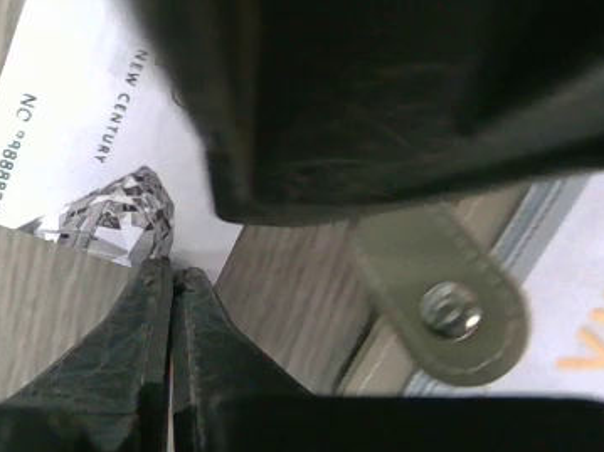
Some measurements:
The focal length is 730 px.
* **pixel <431, 294> depth (from camera):** 5.0in
* **pixel <386, 185> depth (from camera):** 2.9in
* **pixel <564, 256> distance to camera:** 6.0in
* **foreground pick, pixel <157, 249> vs pixel <453, 291>:** pixel <453, 291>
